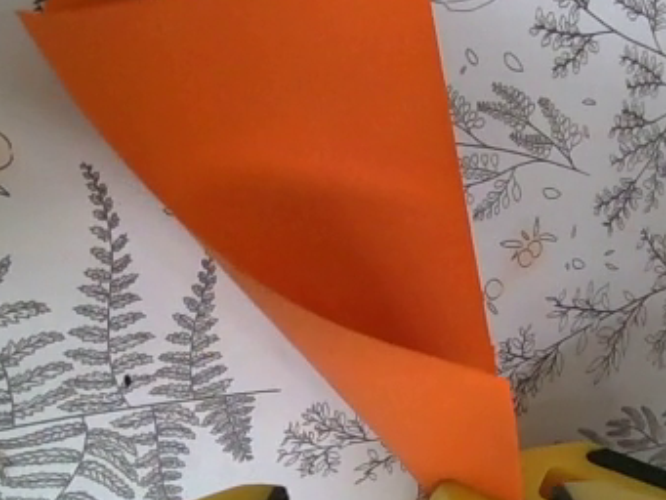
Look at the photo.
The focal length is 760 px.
Between the surface at [434, 459] and the surface at [293, 51], the distance is 101 mm.
The surface at [608, 49] has a depth from the camera of 202 mm.
The surface at [434, 459] sits 184 mm from the camera.
The depth of the surface at [581, 395] minus the depth of the surface at [184, 362] comes out to 59 mm.
The surface at [608, 49] and the surface at [397, 389] sit about 110 mm from each other.
The depth of the surface at [293, 51] is 152 mm.
Seen from the camera, the surface at [301, 36] lies at a depth of 152 mm.
The camera is separated from the surface at [397, 389] by 170 mm.
